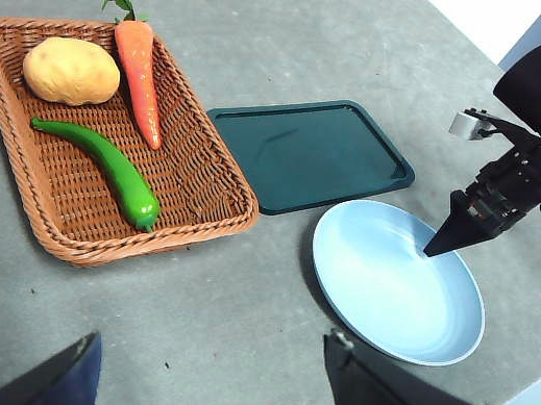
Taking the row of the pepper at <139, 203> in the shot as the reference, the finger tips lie below it.
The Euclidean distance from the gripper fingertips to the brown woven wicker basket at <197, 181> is 352 mm.
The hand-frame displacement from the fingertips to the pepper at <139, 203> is 66 mm left, 34 mm down and 285 mm forward.
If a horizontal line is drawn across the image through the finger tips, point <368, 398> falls below it.
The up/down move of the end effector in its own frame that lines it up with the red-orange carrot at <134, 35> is 108 mm up.
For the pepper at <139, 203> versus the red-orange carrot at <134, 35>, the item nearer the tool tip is the pepper.
